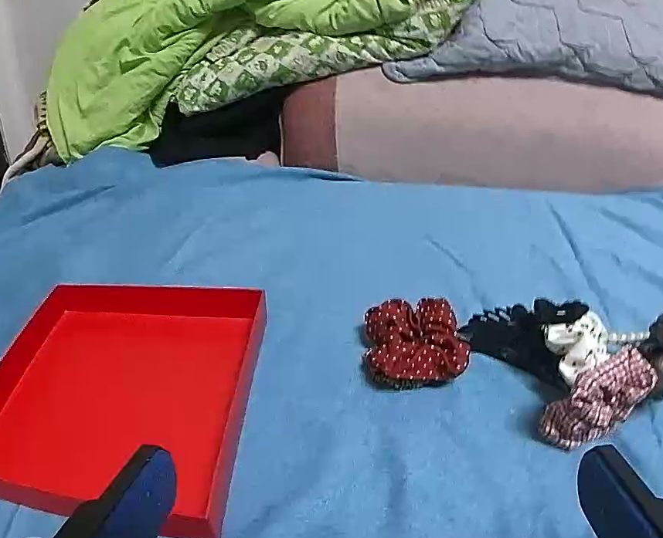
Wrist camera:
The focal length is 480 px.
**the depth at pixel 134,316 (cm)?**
Maybe 45.3 centimeters.

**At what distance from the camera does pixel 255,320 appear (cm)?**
About 40.4 centimeters.

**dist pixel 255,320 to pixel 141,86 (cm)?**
Just about 57.6 centimeters.

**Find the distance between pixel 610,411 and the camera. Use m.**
About 0.281 meters.

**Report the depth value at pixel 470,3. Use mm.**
Close to 665 millimeters.

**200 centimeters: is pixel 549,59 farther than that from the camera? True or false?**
false

